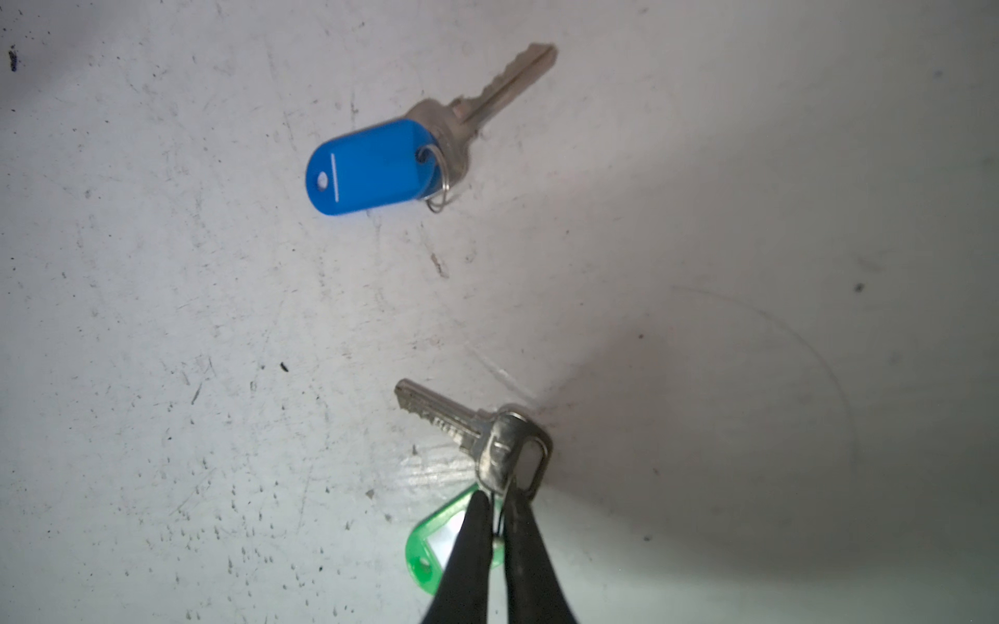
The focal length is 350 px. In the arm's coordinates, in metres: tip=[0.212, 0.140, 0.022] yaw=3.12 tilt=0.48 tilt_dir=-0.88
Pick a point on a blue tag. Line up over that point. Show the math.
Blue tag: at (373, 167)
Spot straight below the gripper: (509, 488)
Gap right in the image ≈ -0.043 m
Gap up in the image ≈ 0.089 m
Image right, in the arm's axes = (cos(yaw), sin(yaw)) = (cos(3.12), sin(3.12)) = (-1.000, 0.022)
Image up, in the arm's axes = (-sin(yaw), cos(yaw)) = (-0.022, -1.000)
Move = gap right * image right + gap up * image up = -0.043 * (-1.000, 0.022) + 0.089 * (-0.022, -1.000) = (0.041, -0.090) m
New position = tip + move = (0.212, 0.140) + (0.041, -0.090) = (0.253, 0.050) m
Distance to move = sqrt(0.041^2 + (-0.090)^2) = 0.099 m
Already lined up (within 0.02 m)? 0.099 >= 0.02, so no
